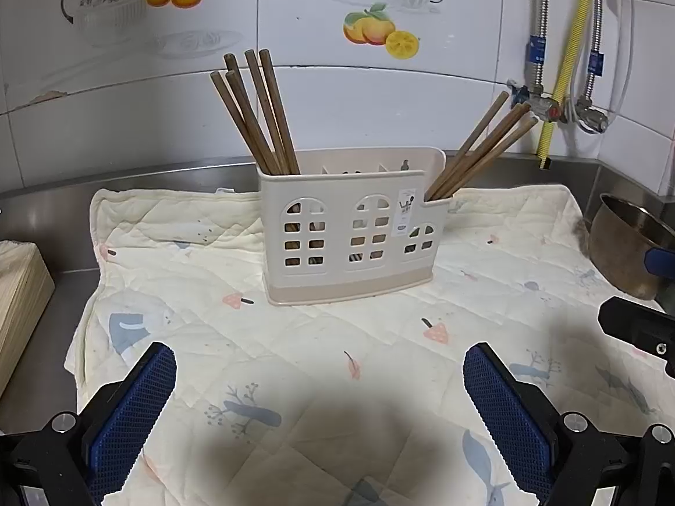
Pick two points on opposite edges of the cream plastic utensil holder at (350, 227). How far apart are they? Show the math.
Actual span ≈ 15.5 cm
Edge pixels: (351, 148), (359, 297)
Apparent span = √((359 − 351)² + (297 − 148)²) = 149 px
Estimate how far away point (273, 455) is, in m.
0.225
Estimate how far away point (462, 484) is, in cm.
19.9
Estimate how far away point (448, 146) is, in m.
0.473
